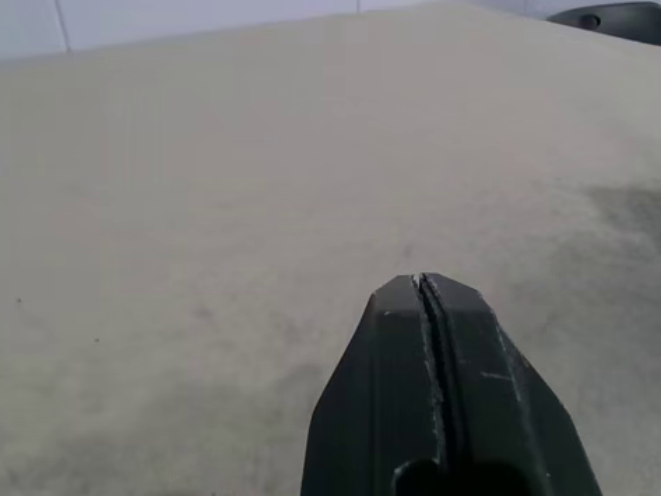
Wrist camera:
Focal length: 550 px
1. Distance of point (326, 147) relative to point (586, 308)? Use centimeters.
21.7 cm
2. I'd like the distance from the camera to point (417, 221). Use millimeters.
302 mm
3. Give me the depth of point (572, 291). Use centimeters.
24.5 cm
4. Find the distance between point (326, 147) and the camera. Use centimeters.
38.9 cm
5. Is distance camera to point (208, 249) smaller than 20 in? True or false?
true
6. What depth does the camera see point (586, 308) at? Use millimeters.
235 mm
